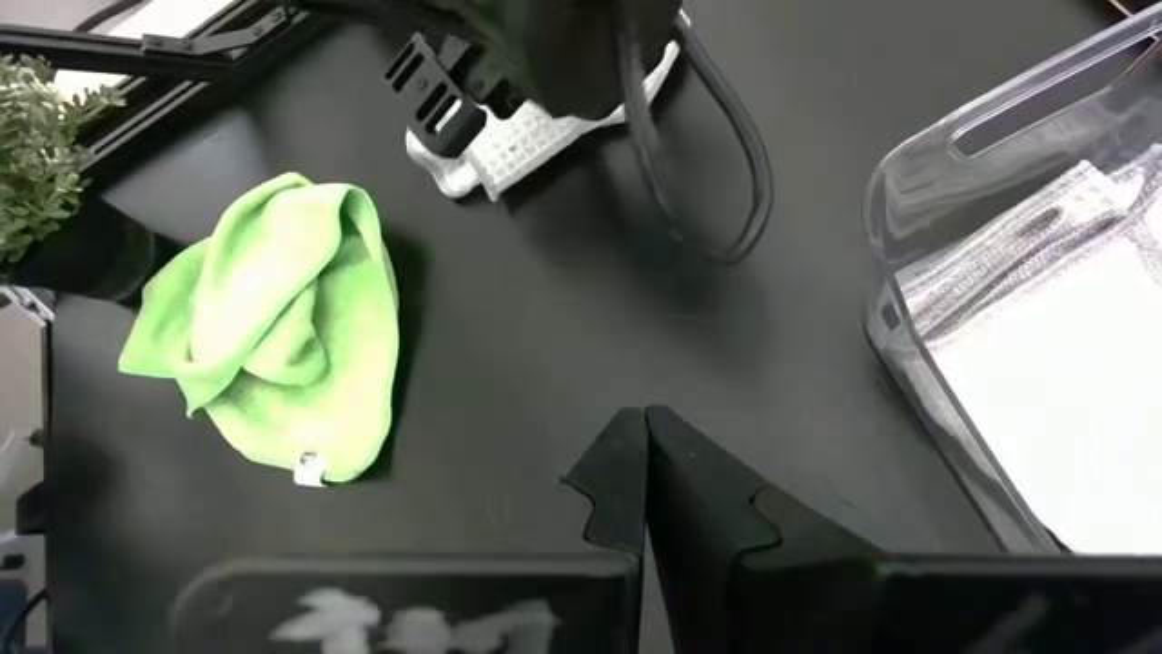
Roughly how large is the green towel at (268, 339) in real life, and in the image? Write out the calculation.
True span ≈ 17.7 cm
Opposite edges: (240, 450), (308, 183)
Apparent span = √((308 - 240)² + (450 - 183)²) = 276 px
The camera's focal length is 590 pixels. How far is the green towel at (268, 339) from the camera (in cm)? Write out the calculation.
Depth = focal length × true span / apparent span = 590 × 17.7 / 276 = 37.8 cm
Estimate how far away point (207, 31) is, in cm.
49.7
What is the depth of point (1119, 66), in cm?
19.8
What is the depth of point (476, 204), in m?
0.383
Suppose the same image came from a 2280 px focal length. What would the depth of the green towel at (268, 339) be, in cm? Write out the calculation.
Depth = focal length × true span / apparent span = 2280 × 17.7 / 276 = 146.2 cm
